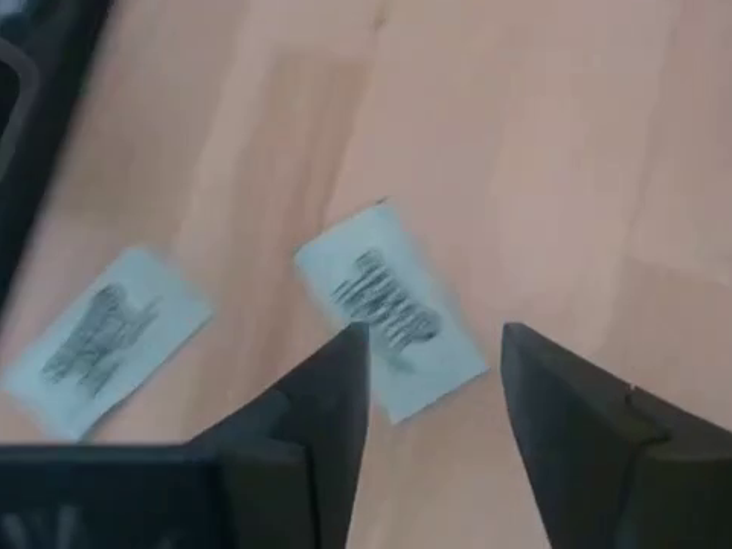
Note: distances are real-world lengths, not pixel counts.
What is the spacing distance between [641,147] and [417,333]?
0.307 ft

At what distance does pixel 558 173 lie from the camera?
0.156 meters

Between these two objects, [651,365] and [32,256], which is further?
[32,256]

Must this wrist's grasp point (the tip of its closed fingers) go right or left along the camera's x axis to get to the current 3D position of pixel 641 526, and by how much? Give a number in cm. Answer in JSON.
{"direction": "right", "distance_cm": 1.9}

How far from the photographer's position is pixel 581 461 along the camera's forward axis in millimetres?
73

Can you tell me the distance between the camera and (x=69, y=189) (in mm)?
170

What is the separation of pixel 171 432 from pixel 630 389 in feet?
0.441

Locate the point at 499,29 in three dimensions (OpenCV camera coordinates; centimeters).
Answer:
(4.5, -8.2, 16.3)

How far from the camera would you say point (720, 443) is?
0.193 ft

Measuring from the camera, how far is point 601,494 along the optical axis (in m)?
0.068

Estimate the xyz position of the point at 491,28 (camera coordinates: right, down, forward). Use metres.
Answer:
(0.042, -0.083, 0.163)

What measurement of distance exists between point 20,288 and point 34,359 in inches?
0.95

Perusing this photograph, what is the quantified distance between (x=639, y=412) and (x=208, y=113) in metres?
0.155

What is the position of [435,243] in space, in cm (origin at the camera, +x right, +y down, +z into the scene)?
(2.2, -1.0, 15.6)

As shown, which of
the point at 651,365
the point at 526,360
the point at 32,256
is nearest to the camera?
the point at 526,360

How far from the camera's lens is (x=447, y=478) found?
0.148 metres

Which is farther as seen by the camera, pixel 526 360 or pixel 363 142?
pixel 363 142

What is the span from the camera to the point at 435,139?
0.161 metres

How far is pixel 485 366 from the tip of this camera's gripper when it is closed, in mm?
48

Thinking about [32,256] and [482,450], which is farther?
[32,256]

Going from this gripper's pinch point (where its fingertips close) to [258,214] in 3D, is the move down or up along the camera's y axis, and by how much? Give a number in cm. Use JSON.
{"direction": "up", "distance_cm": 3.7}

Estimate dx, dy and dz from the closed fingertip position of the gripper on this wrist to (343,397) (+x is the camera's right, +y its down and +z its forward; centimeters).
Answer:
(-1.8, 0.3, -2.6)

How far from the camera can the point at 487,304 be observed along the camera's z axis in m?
0.153

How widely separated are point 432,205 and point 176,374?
0.098m

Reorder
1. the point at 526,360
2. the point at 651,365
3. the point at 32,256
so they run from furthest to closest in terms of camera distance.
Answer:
the point at 32,256 > the point at 651,365 > the point at 526,360

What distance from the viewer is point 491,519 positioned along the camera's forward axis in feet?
0.477

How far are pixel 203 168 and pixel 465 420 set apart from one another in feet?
0.385
